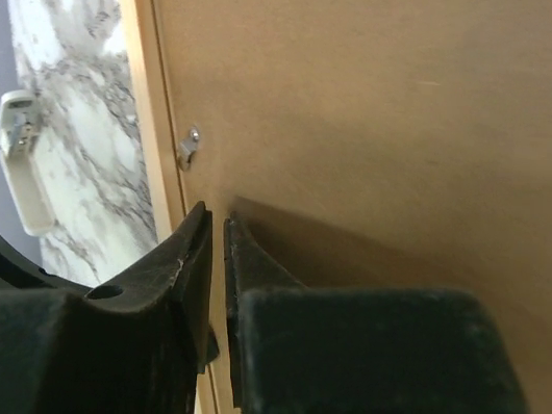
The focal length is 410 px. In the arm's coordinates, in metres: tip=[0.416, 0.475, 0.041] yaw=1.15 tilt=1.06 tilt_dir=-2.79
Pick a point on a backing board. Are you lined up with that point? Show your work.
Backing board: pixel (367, 71)
Going straight down, the gripper lands at: (217, 220)
Error right in the picture ≈ 0.055 m
Error up in the picture ≈ 0.051 m
Picture right, in the arm's axes = (cos(yaw), sin(yaw)) = (cos(1.15), sin(1.15)) = (0.408, 0.913)
Picture up, in the arm's axes = (-sin(yaw), cos(yaw)) = (-0.913, 0.408)
Move = error right · picture right + error up · picture up = 0.055 · (0.408, 0.913) + 0.051 · (-0.913, 0.408) = (-0.024, 0.071) m
Goal = tip + move = (0.416, 0.475) + (-0.024, 0.071) = (0.392, 0.546) m
Length of the move = √((-0.024)² + 0.071²) = 0.075 m
Lined up (within 0.02 m)? 0.075 ≥ 0.02, so no
